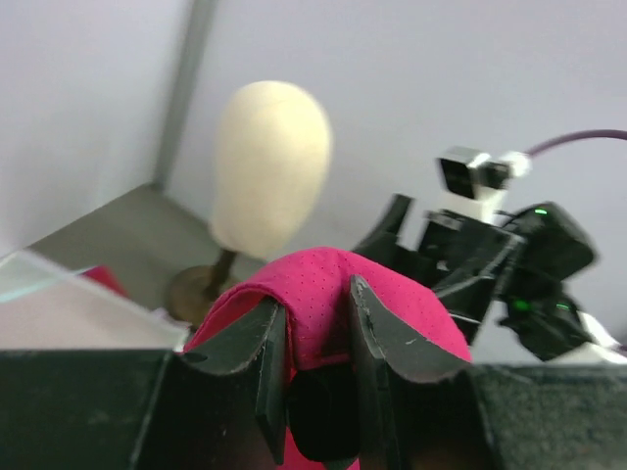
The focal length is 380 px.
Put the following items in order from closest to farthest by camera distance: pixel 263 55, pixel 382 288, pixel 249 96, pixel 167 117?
pixel 382 288, pixel 249 96, pixel 263 55, pixel 167 117

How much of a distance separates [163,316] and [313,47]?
1.822 feet

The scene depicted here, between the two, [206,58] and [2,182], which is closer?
[2,182]

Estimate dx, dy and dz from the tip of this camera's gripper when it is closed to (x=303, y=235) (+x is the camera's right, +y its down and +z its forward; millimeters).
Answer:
(-36, -19, 735)

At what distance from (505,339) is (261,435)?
85.4 centimetres

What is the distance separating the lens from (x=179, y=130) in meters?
0.861

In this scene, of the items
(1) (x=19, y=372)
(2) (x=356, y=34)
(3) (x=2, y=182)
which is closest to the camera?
(1) (x=19, y=372)

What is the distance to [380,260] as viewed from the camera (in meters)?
0.390

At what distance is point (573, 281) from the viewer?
0.738 m

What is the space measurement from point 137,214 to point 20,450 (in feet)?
2.915

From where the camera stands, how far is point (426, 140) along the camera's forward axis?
2.275ft

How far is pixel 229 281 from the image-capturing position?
774 mm

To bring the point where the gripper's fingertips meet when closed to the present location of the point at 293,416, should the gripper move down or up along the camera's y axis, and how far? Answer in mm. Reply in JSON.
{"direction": "down", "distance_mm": 36}

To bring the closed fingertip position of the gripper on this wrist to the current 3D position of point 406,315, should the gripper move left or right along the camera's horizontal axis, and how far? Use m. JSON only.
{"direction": "right", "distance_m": 0.035}

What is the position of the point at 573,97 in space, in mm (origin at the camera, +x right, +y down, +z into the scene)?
(394, -213, 584)

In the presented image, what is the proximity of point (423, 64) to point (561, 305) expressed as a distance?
43.9 cm

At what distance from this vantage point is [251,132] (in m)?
0.469

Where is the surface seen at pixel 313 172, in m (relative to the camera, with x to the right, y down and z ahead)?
(-0.007, -0.081, 0.495)

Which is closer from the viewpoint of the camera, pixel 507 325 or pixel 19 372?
pixel 19 372

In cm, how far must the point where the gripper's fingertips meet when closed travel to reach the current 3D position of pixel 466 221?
23.8

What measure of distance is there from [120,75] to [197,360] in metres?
0.719

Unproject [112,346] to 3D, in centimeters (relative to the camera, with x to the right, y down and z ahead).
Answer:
(-33.2, 17.8, 61.0)

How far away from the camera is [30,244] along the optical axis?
0.677 metres

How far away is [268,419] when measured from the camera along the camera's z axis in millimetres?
80

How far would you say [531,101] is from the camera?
1.989 feet

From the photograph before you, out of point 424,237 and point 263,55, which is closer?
point 424,237

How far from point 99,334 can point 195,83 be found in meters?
0.519
